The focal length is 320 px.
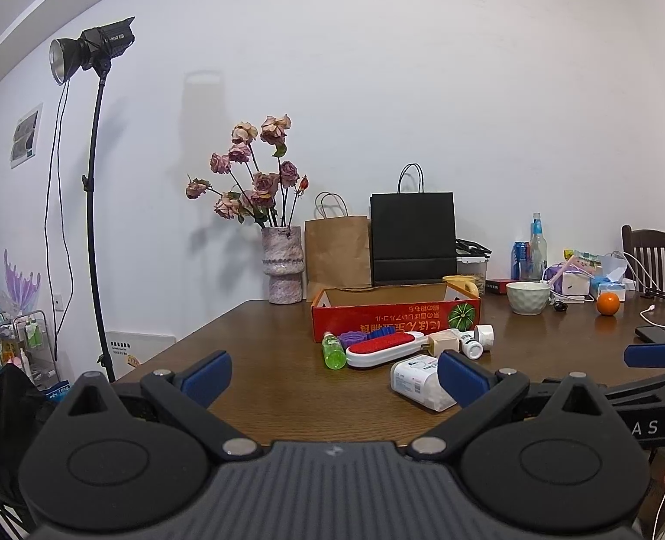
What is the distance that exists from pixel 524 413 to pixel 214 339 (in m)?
0.660

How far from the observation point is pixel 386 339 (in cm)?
51.6

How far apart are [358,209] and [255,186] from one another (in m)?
0.358

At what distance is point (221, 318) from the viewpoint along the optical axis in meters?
0.844

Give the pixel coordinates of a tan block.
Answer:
(443, 344)

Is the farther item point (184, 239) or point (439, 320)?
point (184, 239)

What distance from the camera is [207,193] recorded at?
3.638 ft

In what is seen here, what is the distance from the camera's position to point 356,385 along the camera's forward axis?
0.421 meters

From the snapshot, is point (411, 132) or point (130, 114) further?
point (130, 114)

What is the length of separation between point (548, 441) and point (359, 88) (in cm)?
117.8

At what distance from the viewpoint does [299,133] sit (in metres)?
1.052

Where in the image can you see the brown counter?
(268, 374)

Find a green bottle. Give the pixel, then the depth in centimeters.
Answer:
[333, 355], 48.0 centimeters

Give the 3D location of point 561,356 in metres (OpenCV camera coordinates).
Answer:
(0.372, 0.140, 0.415)

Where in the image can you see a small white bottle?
[470,344]

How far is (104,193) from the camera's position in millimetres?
1155

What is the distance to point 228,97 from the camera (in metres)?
1.062

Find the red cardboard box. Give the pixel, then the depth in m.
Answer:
[396, 316], 0.593 m

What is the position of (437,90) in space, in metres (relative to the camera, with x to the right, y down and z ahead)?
(0.374, -0.644, 0.982)

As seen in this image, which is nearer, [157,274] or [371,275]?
[371,275]

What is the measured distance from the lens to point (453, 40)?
94.9 cm

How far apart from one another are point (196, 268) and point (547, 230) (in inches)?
52.04
